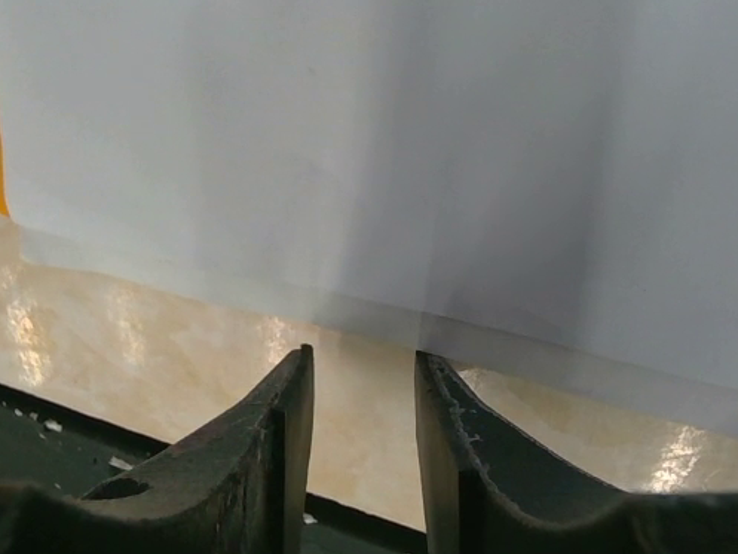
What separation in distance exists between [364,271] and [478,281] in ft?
0.085

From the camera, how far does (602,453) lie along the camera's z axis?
14.6cm

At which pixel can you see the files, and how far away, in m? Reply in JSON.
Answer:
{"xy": [493, 104], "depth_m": 0.113}

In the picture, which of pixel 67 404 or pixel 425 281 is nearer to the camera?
pixel 425 281

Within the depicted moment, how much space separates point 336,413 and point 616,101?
4.13 inches

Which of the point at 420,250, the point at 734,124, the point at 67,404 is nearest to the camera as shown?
the point at 734,124

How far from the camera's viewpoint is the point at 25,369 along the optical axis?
0.214 metres

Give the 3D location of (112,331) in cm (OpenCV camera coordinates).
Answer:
(-7.5, 1.6, 18.8)

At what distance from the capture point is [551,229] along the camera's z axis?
12.2 cm

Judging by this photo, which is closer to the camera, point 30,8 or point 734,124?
point 734,124

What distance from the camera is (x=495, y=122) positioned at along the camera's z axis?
11.5 centimetres

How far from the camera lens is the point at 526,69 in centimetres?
10.8

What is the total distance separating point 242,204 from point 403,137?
0.042 meters

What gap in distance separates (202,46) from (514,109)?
0.063 m

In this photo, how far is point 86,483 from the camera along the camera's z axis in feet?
0.758

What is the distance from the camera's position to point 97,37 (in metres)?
0.134

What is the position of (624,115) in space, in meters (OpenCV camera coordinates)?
(0.043, -0.027, 0.106)

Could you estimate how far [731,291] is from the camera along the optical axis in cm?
11.5
